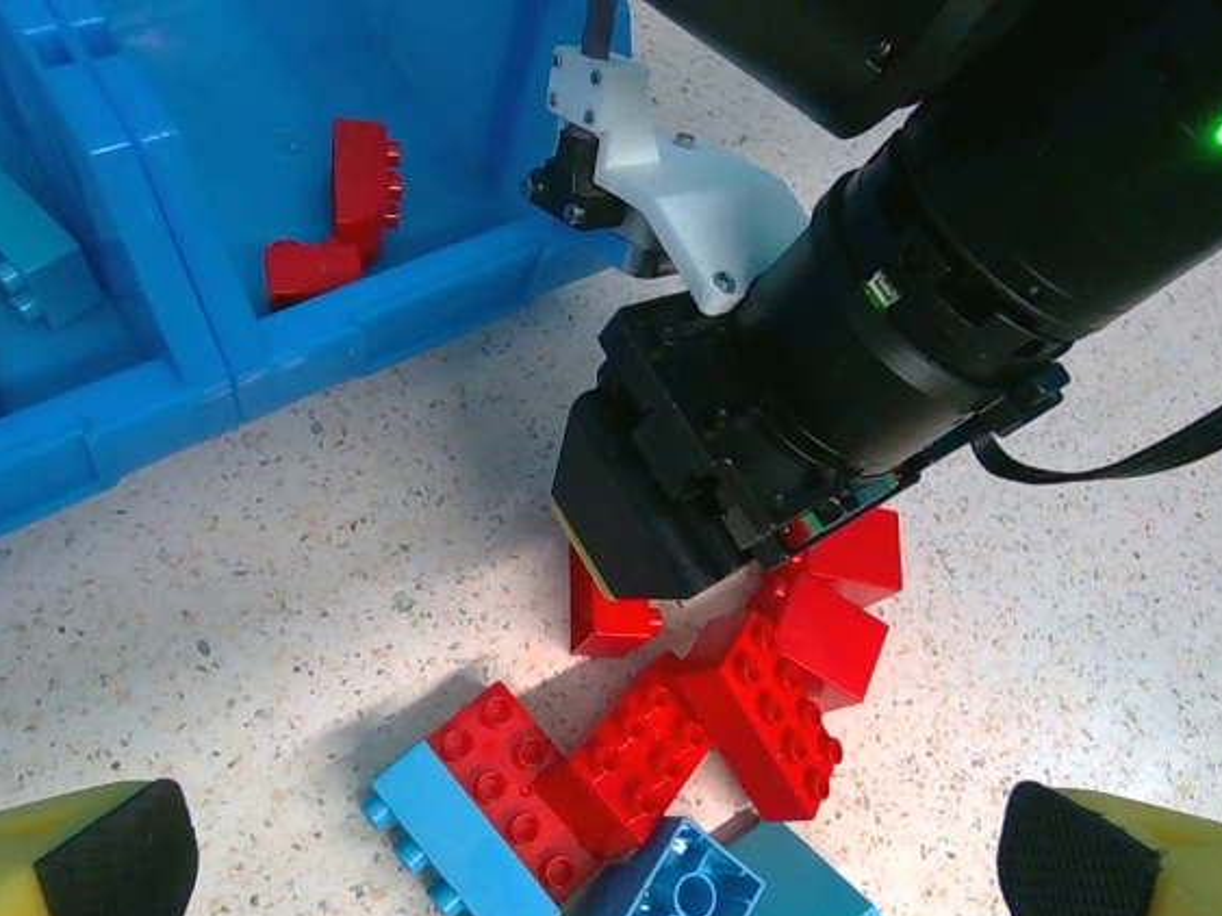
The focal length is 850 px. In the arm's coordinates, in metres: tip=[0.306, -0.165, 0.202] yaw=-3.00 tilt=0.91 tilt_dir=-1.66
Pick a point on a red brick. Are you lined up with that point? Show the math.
Red brick: at (346, 218)
Going straight down, the gripper lands at: (438, 860)
Error right in the image ~ -0.049 m
Error up in the image ~ 0.213 m
Image right, in the arm's axes = (cos(yaw), sin(yaw)) = (cos(-3.00), sin(-3.00)) = (-0.990, -0.141)
Image up, in the arm's axes = (-sin(yaw), cos(yaw)) = (0.141, -0.990)
Move = error right * image right + error up * image up = -0.049 * (-0.990, -0.141) + 0.213 * (0.141, -0.990) = (0.079, -0.204) m
Target = tip + move = (0.306, -0.165) + (0.079, -0.204) = (0.385, -0.369) m
Length of the move = sqrt(0.079**2 + (-0.204)**2) = 0.219 m
Lined up (within 0.02 m)? 0.219 >= 0.02, so no
